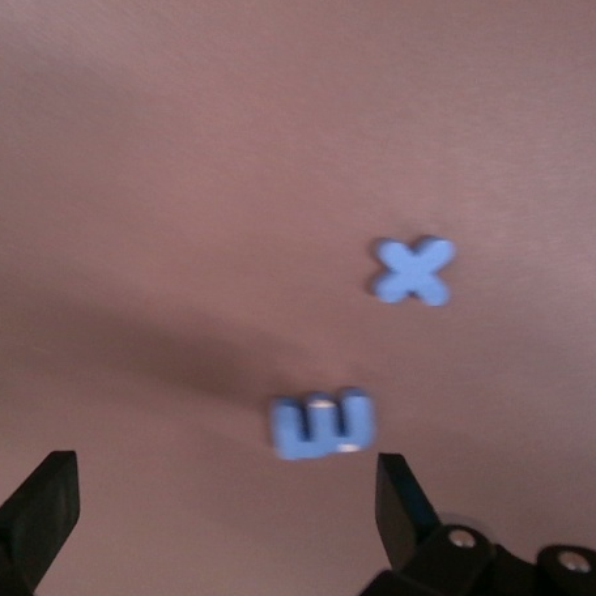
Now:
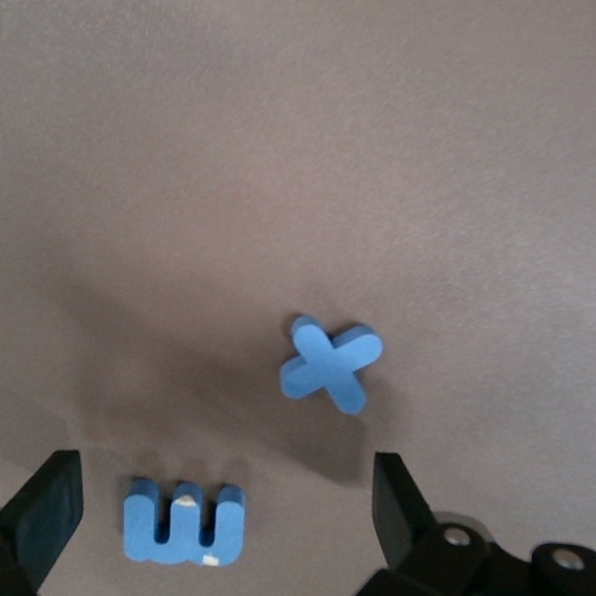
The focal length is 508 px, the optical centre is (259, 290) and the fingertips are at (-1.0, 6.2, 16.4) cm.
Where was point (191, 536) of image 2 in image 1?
[331, 431]
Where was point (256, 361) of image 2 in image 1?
[352, 280]
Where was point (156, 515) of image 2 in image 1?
[298, 420]
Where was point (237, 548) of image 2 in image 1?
[368, 432]
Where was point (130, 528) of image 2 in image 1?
[278, 435]
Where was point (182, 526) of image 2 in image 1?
[320, 424]
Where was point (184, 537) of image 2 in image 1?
[325, 433]
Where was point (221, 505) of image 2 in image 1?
[347, 402]
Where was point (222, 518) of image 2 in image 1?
[351, 412]
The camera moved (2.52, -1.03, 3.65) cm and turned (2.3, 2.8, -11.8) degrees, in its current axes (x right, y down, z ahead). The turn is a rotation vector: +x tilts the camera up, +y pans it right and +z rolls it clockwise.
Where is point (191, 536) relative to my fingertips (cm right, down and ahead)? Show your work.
Match in image 1: (331, 431)
Lens distortion: small
Without the rotation = (331, 431) rotated by (-2.3, -2.8, 11.8) degrees = (274, 462)
Shift in x = 274 − 191 = 83 px
Pixels from centre = 274 − 259 = 15 px
Depth = (focal length × move right − pixels from centre × move ahead) ÷ shift = (508 × 2.52 − 15 × 3.65) ÷ 83 = (1280.16 − 54.75) ÷ 83 = 1225.41 ÷ 83 = 14.8 cm
Right of the camera = (x − centre x) × depth ÷ focal length = (191 − 259) × 14.8 ÷ 508 = -2.0 cm
Down from the camera = (y − centre y) × depth ÷ focal length = (536 − 290) × 14.8 ÷ 508 = 7.2 cm
Offset = (right, down, depth) − fingertips = (-2.0, 7.2, 14.8) − (-1.0, 6.2, 16.4) = (-1.0, 1.0, -1.6) cm
Between the fingers? yes
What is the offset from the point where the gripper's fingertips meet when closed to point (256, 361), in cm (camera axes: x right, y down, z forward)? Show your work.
Match in image 1: (352, 280)
Lens distortion: small
Without the rotation = (352, 280) rotated by (-2.3, -2.8, 11.8) degrees = (325, 317)
Shift in x = 325 − 256 = 69 px
Pixels from centre = 325 − 259 = 66 px
Depth = (focal length × move right − pixels from centre × move ahead) ÷ shift = (508 × 2.52 − 66 × 3.65) ÷ 69 = (1280.16 − 240.9) ÷ 69 = 1039.26 ÷ 69 = 15.1 cm
Right of the camera = (x − centre x) × depth ÷ focal length = (256 − 259) × 15.1 ÷ 508 = -0.1 cm
Down from the camera = (y − centre y) × depth ÷ focal length = (361 − 290) × 15.1 ÷ 508 = 2.1 cm
Offset = (right, down, depth) − fingertips = (-0.1, 2.1, 15.1) − (-1.0, 6.2, 16.4) = (0.9, -4.1, -1.3) cm
Between the fingers? no
